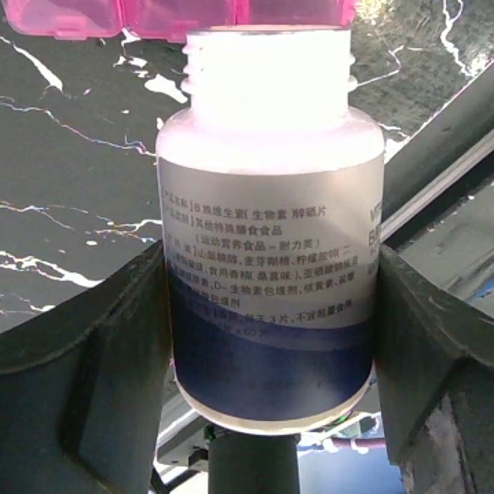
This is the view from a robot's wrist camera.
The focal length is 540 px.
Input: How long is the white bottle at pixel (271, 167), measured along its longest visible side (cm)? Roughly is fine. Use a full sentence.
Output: In the real world, the longest dimension of the white bottle at pixel (271, 167) is about 9 cm.
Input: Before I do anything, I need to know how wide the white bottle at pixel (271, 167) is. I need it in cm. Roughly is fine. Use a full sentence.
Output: The real width of the white bottle at pixel (271, 167) is roughly 5 cm.
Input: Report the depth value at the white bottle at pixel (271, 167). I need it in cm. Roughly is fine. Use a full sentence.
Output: The white bottle at pixel (271, 167) lies at roughly 10 cm from the camera.
